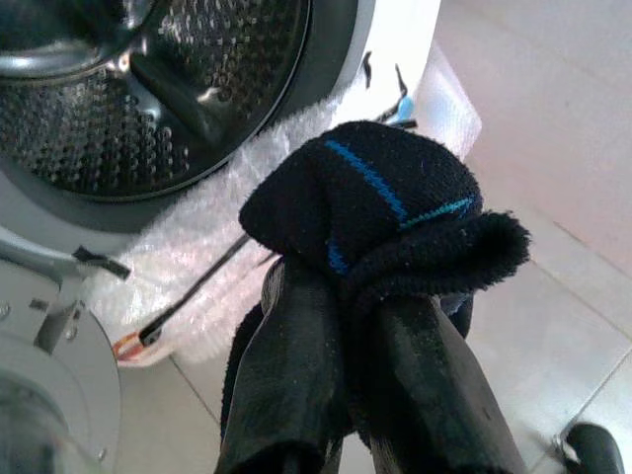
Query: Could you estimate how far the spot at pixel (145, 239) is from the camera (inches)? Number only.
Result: 14.3
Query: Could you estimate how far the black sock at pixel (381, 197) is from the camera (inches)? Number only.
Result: 2.6
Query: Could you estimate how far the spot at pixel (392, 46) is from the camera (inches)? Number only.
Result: 16.6
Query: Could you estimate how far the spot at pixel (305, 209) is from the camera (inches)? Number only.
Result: 3.1
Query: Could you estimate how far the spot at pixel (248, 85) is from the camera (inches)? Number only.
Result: 19.2
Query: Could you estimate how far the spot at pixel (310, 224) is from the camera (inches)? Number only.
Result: 3.0
